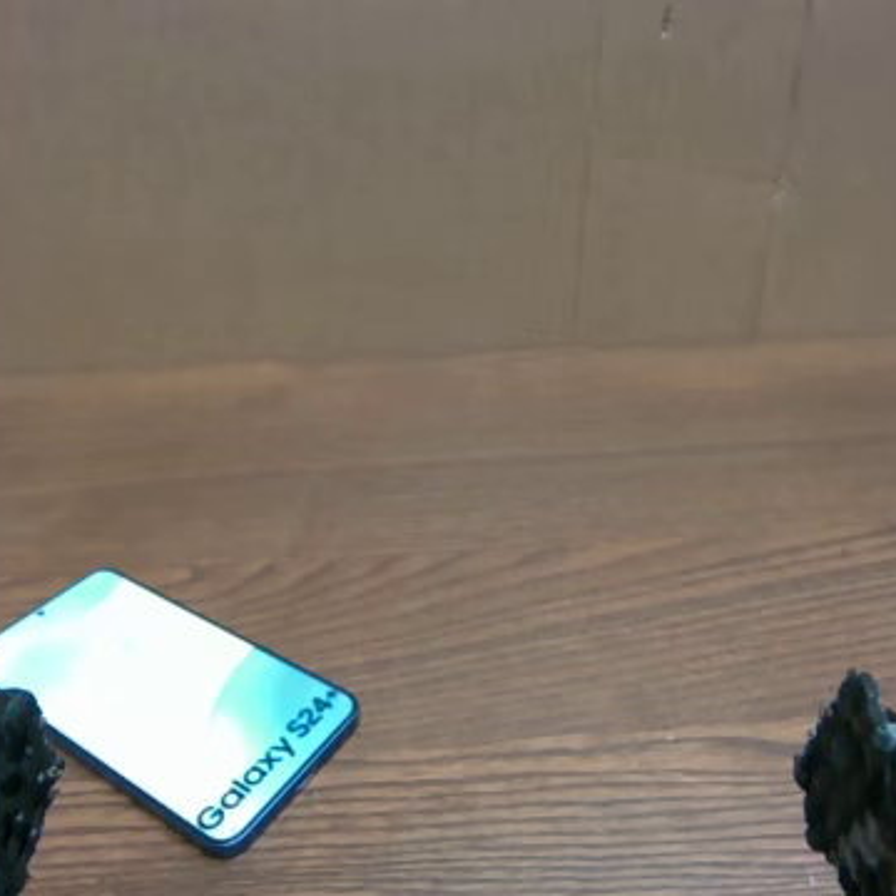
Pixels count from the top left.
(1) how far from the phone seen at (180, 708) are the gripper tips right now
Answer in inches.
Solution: The phone seen at (180, 708) is 9.5 in away.
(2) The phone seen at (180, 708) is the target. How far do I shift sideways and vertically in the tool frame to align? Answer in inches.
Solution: It's 3.9 in to the left and 5.9 in down in the gripper's frame.
